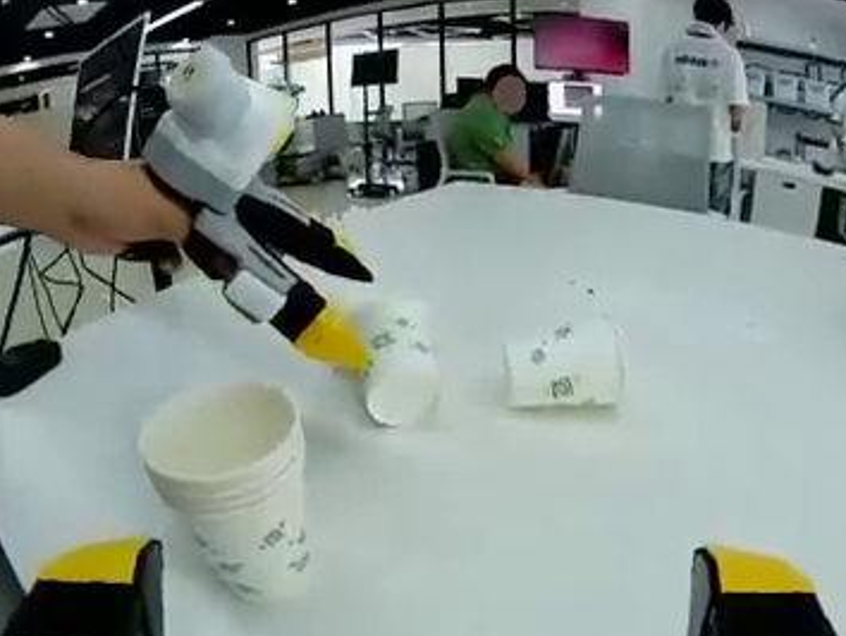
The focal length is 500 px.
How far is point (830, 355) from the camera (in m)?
0.41
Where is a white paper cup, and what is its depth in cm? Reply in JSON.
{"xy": [572, 364], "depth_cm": 34.2}
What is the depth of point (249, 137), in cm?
24.6
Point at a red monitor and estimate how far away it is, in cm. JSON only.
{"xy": [572, 41], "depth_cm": 266.4}
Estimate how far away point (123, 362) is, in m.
0.45
